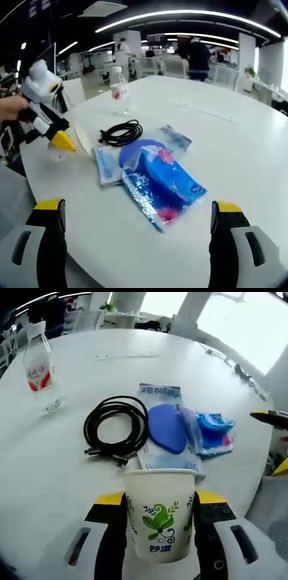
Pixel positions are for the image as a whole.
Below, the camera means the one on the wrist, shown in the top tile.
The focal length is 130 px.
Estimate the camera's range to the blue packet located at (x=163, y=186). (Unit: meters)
Somewhere near 0.189 meters.
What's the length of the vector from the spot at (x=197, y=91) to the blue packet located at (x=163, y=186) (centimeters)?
It comes to 66.0 centimeters.
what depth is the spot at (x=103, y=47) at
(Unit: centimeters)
Depth: 383.7 centimeters.
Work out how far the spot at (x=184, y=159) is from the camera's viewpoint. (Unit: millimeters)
Close to 273 millimeters.
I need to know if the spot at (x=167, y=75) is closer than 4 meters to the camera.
Yes
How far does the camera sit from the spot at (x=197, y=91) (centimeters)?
About 65.3 centimeters.
